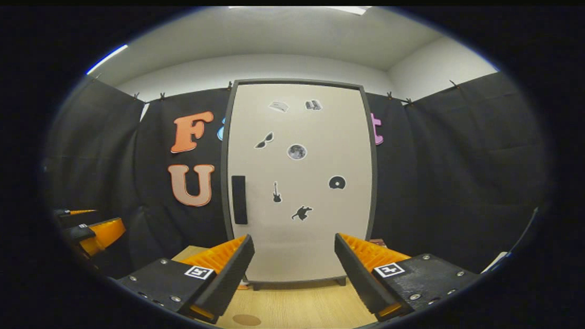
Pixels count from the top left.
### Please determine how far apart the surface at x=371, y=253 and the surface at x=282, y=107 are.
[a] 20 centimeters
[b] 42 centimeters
[b] 42 centimeters

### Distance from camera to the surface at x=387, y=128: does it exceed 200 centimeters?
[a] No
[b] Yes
[a] No

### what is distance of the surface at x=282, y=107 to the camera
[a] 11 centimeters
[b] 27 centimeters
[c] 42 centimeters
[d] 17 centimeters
[c] 42 centimeters

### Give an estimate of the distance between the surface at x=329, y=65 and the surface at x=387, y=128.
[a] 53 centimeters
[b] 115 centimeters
[b] 115 centimeters

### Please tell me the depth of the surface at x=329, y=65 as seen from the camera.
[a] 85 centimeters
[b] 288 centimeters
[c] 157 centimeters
[c] 157 centimeters

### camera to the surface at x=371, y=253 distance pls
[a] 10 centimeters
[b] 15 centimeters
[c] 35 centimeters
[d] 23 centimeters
[a] 10 centimeters

